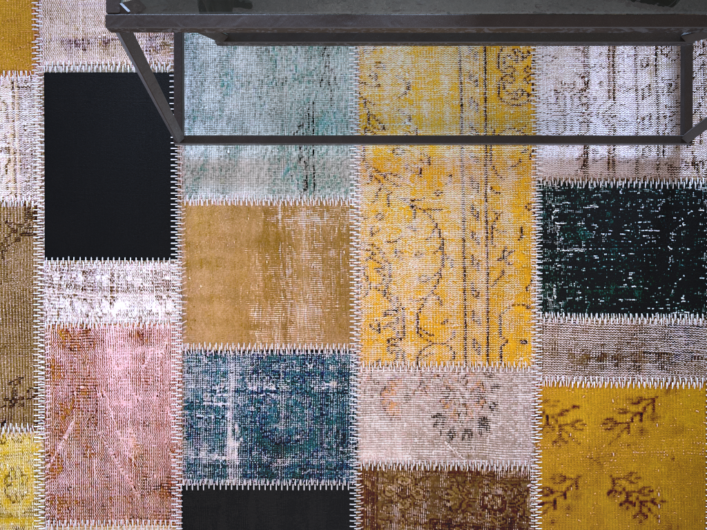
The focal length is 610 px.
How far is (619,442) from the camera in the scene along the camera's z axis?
1022mm

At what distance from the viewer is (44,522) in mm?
1023

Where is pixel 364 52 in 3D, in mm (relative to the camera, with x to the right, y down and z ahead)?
(19, -359, 1017)

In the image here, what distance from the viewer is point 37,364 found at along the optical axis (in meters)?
1.02

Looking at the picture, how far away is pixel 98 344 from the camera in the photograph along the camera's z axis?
1.02 meters

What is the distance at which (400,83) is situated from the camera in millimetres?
1018

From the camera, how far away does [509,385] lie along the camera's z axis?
3.35ft

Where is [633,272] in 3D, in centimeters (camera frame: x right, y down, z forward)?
(47, 1, 102)

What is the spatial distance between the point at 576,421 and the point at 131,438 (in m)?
0.74

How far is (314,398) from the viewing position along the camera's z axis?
102cm

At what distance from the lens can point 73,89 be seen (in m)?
1.02

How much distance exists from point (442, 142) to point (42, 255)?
2.25 feet

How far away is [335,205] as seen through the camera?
3.34 ft

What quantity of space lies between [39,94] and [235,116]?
1.08 ft

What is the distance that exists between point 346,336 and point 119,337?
0.38 metres

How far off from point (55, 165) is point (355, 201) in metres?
0.50

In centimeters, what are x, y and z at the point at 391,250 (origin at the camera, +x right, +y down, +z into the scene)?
(6, -3, 102)

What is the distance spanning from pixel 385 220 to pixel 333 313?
177mm
